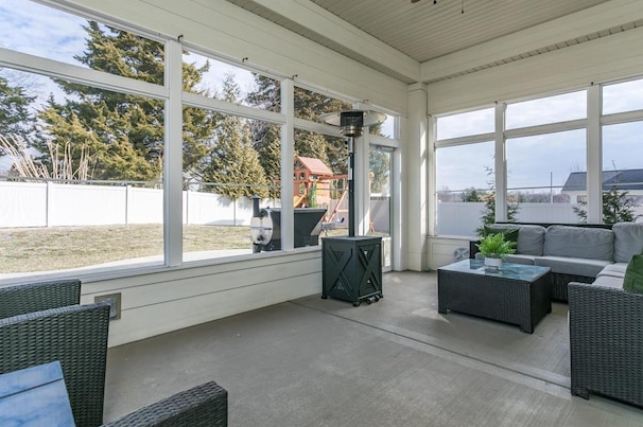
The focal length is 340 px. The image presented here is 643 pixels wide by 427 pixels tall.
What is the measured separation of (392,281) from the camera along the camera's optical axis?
5.58 metres

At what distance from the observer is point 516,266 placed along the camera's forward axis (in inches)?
157

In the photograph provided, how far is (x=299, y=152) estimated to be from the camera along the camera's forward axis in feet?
15.5

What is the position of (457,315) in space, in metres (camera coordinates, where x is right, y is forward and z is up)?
(1.51, 3.86, -1.13)

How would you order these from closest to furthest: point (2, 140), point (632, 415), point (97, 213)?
point (632, 415) → point (2, 140) → point (97, 213)

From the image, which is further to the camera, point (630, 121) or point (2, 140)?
point (630, 121)

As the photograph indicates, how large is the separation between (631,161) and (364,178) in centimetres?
362

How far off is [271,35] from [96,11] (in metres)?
1.92

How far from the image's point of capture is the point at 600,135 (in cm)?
495

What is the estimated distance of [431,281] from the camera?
5.55 metres

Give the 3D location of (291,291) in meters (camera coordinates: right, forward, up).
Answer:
(-0.40, 4.53, -1.03)

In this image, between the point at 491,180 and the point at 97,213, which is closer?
the point at 97,213

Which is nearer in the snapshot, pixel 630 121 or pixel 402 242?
pixel 630 121

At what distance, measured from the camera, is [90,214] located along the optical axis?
308 centimetres

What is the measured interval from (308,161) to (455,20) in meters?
2.87

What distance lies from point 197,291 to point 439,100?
210 inches

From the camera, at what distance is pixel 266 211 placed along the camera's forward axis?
4396 mm

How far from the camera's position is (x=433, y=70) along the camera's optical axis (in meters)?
6.21

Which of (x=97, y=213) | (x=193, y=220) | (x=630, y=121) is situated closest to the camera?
(x=97, y=213)

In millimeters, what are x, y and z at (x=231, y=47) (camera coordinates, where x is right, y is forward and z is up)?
(-1015, 3884, 1883)

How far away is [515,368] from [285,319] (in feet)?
7.08

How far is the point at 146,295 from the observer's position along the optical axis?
128 inches

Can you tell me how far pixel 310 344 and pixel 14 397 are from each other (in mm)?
2197
